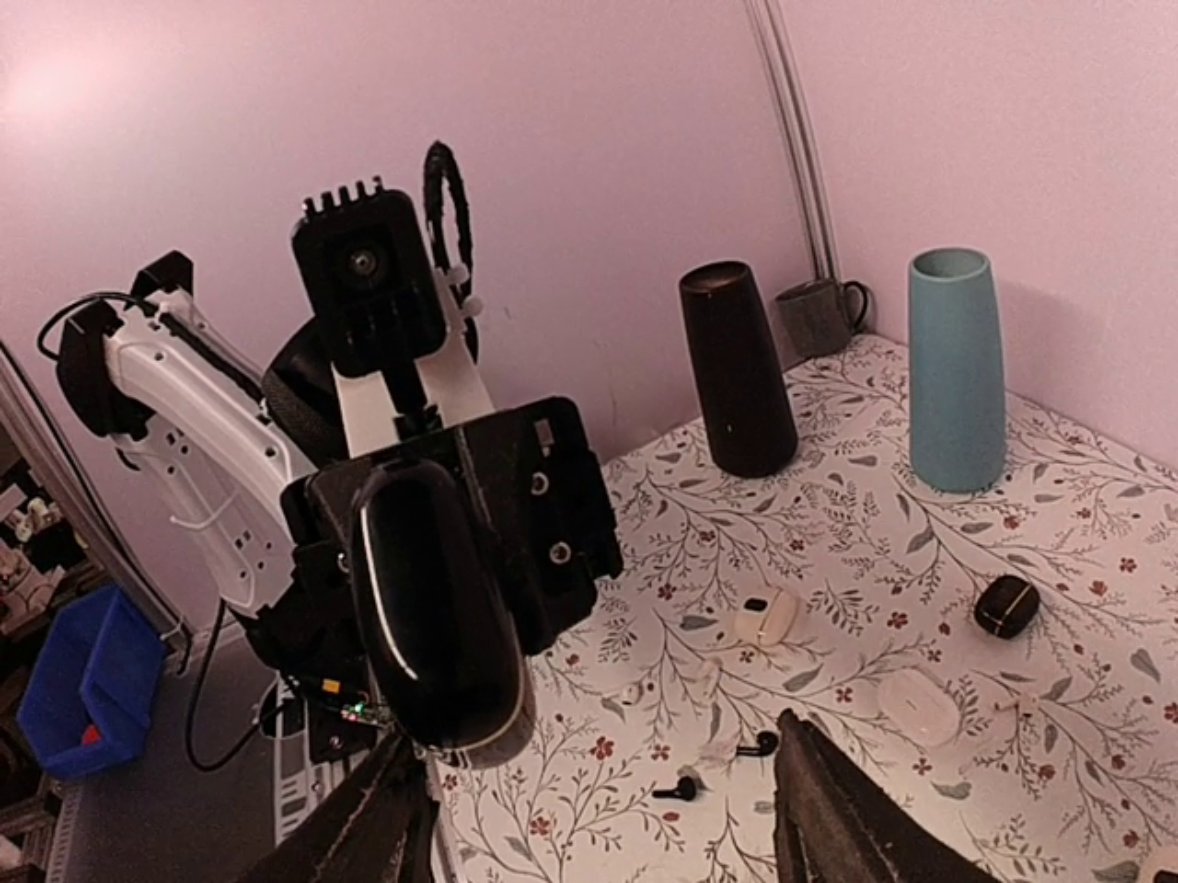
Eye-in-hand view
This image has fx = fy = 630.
1. Give the black cylinder's coordinates in the camera frame, in cm, with axes x right, y down, z forward.
(15.9, -1.0, 61.6)
2. I need the 3D location of the teal vase in the camera's coordinate frame (x right, y down, z forward). What is it in cm?
(29.0, -8.1, 43.9)
